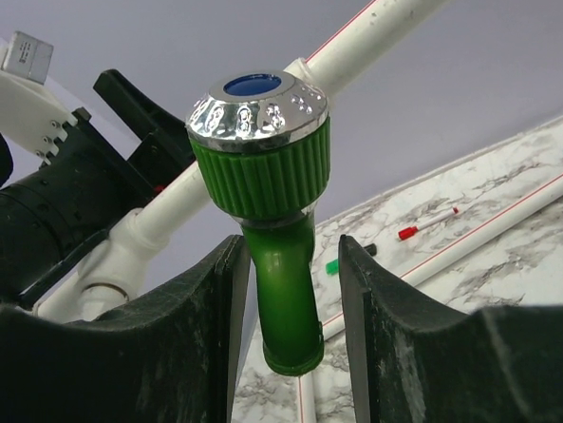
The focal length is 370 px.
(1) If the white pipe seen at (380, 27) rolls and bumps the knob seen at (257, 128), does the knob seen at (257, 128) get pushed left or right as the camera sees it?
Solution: left
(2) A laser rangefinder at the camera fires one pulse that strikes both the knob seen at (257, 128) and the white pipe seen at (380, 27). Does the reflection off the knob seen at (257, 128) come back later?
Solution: no
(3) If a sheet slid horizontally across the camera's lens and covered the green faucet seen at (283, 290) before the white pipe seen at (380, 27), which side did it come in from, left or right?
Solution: left
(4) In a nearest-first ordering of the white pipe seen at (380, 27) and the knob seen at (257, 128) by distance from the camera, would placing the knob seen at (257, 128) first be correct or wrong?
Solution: correct
